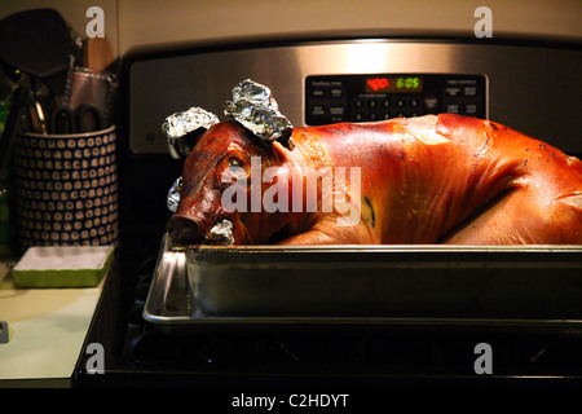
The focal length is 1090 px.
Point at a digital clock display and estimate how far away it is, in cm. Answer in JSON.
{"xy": [393, 84], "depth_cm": 159.2}
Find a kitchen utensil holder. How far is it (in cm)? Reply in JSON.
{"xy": [66, 189], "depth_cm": 154.4}
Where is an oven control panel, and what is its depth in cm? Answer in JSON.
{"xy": [392, 96], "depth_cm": 159.2}
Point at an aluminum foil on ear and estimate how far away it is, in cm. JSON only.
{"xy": [259, 111], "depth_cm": 123.8}
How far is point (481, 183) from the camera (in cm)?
130.9
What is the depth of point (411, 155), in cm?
130.5
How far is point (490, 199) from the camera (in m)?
1.32
